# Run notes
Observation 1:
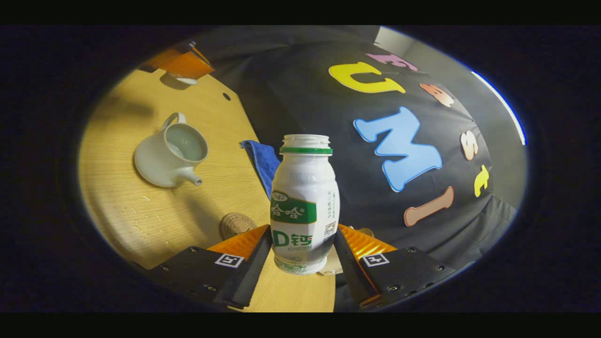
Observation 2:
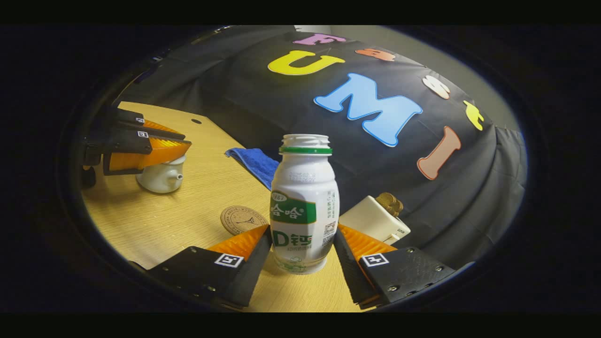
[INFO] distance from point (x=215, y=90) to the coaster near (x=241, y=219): 82cm
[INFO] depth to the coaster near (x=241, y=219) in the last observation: 21cm
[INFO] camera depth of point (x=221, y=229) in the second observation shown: 17cm
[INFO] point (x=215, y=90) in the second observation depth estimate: 60cm
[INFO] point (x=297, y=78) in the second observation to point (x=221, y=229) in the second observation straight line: 63cm
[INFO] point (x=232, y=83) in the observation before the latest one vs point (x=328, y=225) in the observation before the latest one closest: point (x=328, y=225) in the observation before the latest one
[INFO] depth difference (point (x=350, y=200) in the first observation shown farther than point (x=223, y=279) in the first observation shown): 44cm
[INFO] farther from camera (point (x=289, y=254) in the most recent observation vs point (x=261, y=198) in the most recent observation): point (x=261, y=198) in the most recent observation
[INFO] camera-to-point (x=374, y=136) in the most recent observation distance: 44cm
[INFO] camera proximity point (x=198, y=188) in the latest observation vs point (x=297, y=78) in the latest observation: point (x=198, y=188) in the latest observation
